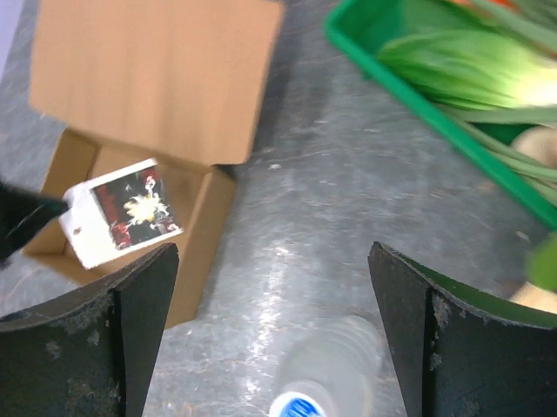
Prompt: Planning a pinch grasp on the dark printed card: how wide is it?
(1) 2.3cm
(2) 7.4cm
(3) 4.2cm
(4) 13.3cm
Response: 2

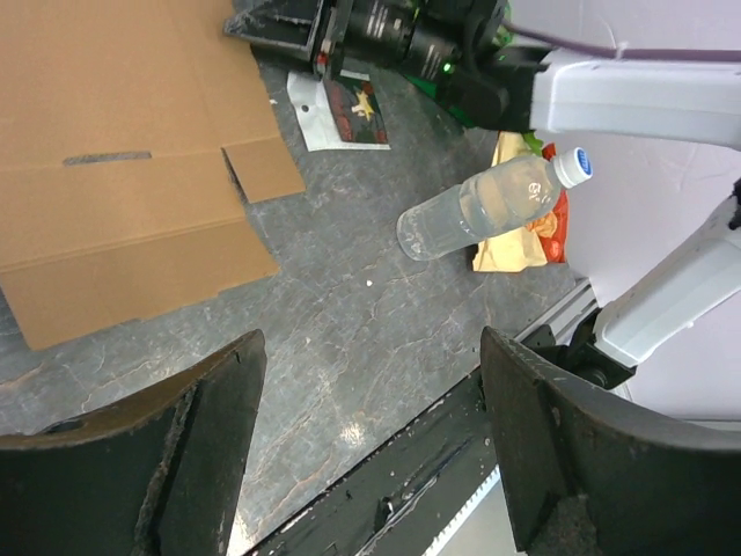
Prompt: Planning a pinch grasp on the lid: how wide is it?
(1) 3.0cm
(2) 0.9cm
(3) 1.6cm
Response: 1

